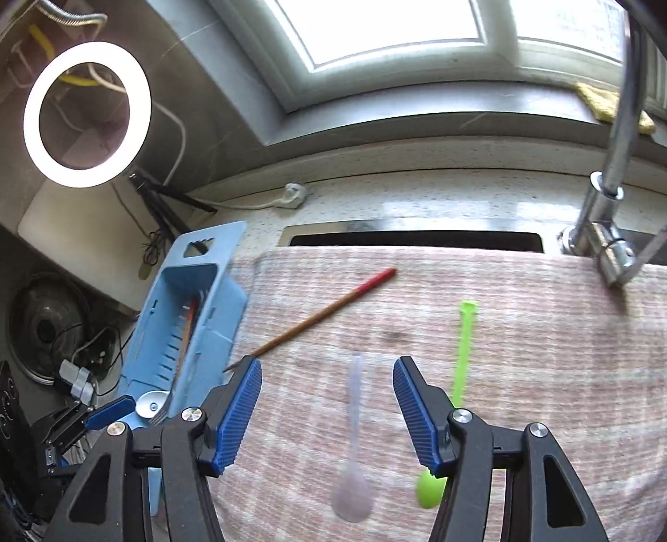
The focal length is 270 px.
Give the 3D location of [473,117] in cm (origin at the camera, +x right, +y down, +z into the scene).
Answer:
(17.6, -19.5, 27.4)

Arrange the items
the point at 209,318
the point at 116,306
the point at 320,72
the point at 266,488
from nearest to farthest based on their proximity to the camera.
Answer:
1. the point at 266,488
2. the point at 209,318
3. the point at 320,72
4. the point at 116,306

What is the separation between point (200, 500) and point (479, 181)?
0.396 metres

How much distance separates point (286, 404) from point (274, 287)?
13.5 centimetres

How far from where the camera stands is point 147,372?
33.1cm

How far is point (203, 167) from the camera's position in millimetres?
475

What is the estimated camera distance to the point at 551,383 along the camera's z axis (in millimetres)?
151

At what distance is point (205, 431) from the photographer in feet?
0.218

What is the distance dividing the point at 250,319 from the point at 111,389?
43.0cm

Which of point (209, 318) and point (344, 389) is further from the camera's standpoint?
point (209, 318)

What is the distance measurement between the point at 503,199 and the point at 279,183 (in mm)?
360

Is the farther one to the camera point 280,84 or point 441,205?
point 280,84

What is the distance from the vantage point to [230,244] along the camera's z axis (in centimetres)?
30.9

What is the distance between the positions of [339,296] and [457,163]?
24.9 cm

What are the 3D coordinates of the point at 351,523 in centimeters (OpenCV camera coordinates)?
(1.7, 20.6, 15.5)

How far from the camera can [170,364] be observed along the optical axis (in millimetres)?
359

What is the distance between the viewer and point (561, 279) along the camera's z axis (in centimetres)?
18.4

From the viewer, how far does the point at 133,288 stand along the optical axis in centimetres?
46.8

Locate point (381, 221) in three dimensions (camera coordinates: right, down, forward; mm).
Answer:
(60, -63, 343)

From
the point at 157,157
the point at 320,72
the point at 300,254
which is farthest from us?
the point at 157,157

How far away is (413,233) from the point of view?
12.46 inches

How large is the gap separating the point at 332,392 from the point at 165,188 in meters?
0.441

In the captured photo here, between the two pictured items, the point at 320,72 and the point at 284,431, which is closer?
the point at 284,431
